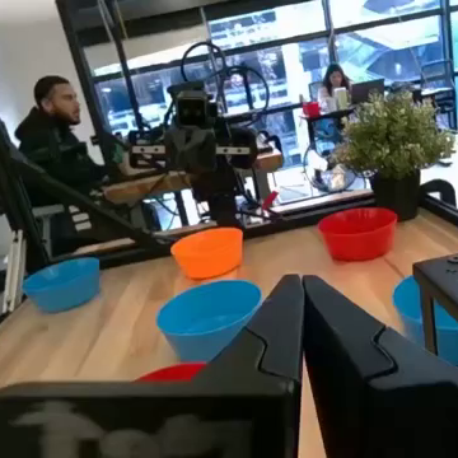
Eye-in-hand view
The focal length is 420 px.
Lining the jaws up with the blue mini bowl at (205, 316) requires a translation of 8.9 centimeters to the left and 21.8 centimeters down.
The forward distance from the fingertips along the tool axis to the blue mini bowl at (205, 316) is 33.4 centimeters.
